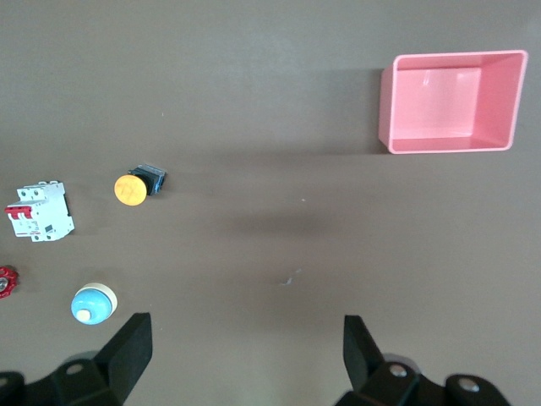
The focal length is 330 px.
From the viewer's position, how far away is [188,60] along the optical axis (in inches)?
16.77

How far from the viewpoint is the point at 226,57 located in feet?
1.392

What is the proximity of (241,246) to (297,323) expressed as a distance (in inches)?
6.56

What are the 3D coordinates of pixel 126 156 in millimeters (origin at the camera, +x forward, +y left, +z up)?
(466, 209, 68)

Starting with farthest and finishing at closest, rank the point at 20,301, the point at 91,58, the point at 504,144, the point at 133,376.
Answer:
the point at 20,301 > the point at 91,58 > the point at 504,144 > the point at 133,376

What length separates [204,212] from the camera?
489 millimetres

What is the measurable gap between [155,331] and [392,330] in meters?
0.401

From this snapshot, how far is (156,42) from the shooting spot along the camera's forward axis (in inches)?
16.55

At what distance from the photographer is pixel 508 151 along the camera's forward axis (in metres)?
0.455

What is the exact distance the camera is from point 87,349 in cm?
57.0

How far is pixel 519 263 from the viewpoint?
0.505 meters

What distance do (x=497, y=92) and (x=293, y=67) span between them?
253mm

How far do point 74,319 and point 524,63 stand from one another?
0.733 meters

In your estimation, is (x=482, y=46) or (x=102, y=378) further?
(x=482, y=46)

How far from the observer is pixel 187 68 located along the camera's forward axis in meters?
0.429

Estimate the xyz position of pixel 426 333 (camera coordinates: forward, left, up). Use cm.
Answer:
(54.7, -25.9, -21.8)

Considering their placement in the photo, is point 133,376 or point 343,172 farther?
point 343,172

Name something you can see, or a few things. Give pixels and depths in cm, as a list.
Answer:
- pink box (450, 101): 43.4 cm
- yellow button (137, 185): 39.8 cm
